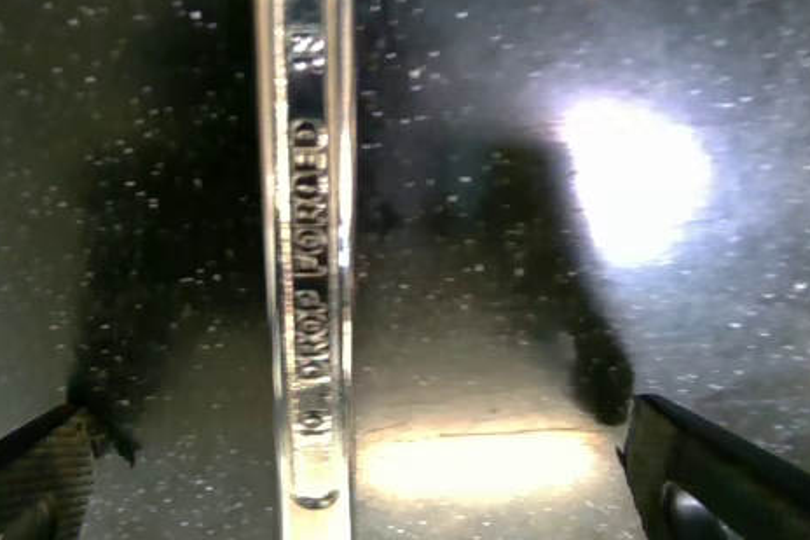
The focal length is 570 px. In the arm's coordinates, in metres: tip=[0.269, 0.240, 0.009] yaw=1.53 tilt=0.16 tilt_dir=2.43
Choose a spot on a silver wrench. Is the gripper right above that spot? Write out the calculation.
Silver wrench: pixel (306, 226)
Spot straight below the gripper: (345, 432)
Error right in the image ≈ -0.006 m
Error up in the image ≈ 0.038 m
Image right, in the arm's axes = (cos(yaw), sin(yaw)) = (cos(1.53), sin(1.53)) = (0.041, 0.999)
Image up, in the arm's axes = (-sin(yaw), cos(yaw)) = (-0.999, 0.041)
Move = error right × image right + error up × image up = -0.006 × (0.041, 0.999) + 0.038 × (-0.999, 0.041) = (-0.038, -0.004) m
New position = tip + move = (0.269, 0.240) + (-0.038, -0.004) = (0.231, 0.236) m
Distance to move = √((-0.038)² + (-0.004)²) = 0.038 m
Lined up (within 0.02 m)? 0.038 ≥ 0.02, so no
